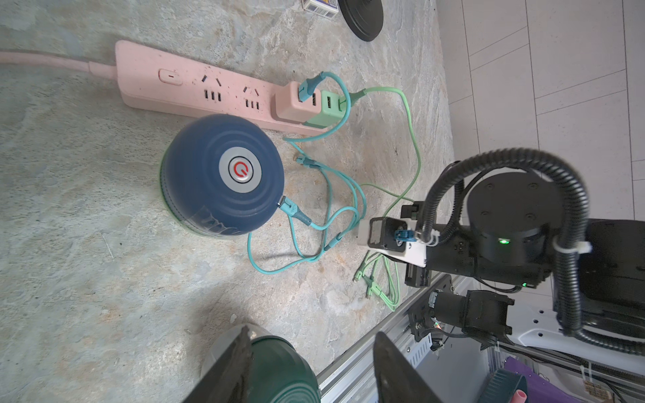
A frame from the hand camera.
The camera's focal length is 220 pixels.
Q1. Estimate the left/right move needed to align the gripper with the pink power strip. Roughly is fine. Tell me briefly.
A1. From here, 4 inches left.

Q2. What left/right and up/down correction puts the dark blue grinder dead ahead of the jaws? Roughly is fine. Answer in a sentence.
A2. You'd go 2 inches left and 2 inches up.

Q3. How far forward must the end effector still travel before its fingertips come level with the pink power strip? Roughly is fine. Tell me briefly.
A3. Roughly 7 inches ahead of the tips.

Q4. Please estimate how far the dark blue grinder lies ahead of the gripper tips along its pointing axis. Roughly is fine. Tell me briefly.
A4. Close to 3 inches.

